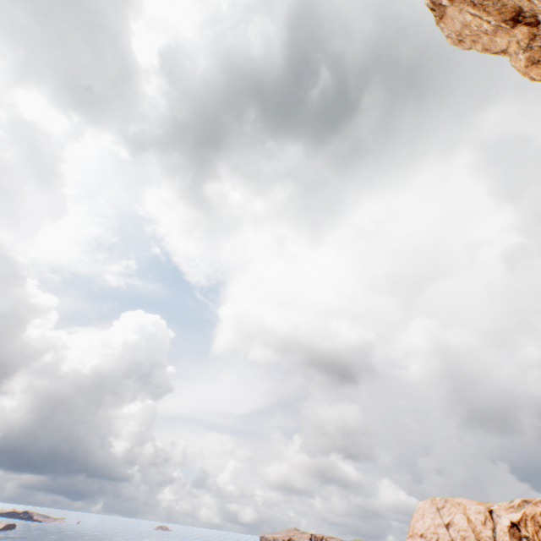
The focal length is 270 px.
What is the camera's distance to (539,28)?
43.8 ft

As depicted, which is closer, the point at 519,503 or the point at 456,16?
the point at 456,16

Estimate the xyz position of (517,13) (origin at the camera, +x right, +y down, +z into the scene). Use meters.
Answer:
(12.08, -12.57, 13.21)

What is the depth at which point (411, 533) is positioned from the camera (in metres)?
73.5

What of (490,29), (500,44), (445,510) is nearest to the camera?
(490,29)

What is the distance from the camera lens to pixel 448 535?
6756 cm

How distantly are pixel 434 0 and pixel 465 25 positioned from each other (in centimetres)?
248

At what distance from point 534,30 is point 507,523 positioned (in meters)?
78.7

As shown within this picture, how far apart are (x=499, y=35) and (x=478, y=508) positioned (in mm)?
93408

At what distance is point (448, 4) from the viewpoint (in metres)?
15.0

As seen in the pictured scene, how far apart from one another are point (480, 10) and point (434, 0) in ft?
10.2

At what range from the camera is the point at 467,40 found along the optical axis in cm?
1752

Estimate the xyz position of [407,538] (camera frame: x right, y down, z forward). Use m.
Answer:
(37.36, 72.76, 73.56)

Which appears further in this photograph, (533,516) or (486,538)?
(486,538)

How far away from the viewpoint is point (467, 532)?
64.7 metres

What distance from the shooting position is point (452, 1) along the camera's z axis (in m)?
14.7

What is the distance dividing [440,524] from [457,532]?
452cm

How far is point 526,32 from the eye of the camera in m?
13.9

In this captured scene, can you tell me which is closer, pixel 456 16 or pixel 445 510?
pixel 456 16

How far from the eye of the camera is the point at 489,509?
2496 inches

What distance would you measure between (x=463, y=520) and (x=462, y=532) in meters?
2.77

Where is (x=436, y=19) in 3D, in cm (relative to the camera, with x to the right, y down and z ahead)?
(1105, -1668, 1800)

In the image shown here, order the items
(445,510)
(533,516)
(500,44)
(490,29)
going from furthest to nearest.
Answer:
(445,510) > (533,516) > (500,44) > (490,29)
